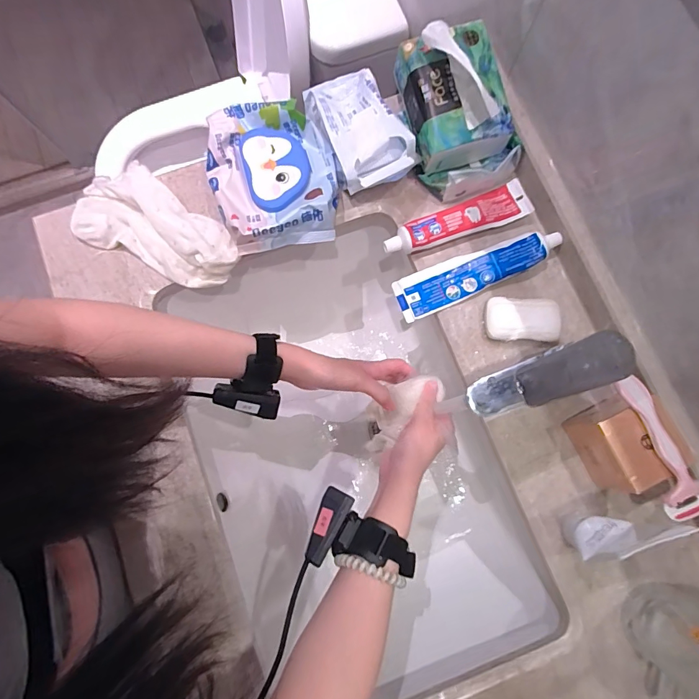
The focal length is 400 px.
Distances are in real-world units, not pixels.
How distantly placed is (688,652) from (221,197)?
0.665m

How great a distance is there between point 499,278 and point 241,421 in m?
0.381

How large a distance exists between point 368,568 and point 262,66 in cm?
122.2

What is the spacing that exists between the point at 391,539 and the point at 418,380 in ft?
0.552

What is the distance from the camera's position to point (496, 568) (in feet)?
1.710

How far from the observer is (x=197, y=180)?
49.4cm

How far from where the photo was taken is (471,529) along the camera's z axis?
565 millimetres

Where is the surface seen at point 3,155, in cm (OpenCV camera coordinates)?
(-127.3, -71.3, 147.3)

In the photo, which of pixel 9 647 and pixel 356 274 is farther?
pixel 356 274

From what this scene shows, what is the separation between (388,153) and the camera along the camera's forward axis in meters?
0.481

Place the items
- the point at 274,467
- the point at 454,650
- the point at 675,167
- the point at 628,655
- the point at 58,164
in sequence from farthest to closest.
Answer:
1. the point at 58,164
2. the point at 274,467
3. the point at 454,650
4. the point at 628,655
5. the point at 675,167

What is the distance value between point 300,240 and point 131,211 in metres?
0.213

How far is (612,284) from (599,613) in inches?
13.54

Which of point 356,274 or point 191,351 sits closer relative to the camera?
point 191,351

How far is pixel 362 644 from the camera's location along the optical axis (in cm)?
31.0

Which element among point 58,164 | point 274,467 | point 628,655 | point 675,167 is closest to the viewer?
point 675,167

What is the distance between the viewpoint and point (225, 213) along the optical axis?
44.3 centimetres

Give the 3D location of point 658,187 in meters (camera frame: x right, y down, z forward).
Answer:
(0.266, -0.140, 0.345)

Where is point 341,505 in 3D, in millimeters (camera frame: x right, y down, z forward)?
(-8, 152, 391)

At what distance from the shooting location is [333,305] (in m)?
0.612

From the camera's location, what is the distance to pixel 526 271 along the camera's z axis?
0.477 m

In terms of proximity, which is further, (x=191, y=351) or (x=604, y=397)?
(x=604, y=397)

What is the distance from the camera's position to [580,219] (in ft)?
1.457
